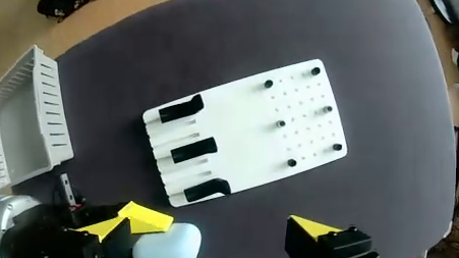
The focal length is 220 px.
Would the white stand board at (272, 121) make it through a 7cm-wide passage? no
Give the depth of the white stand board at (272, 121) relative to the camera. around 30.9cm
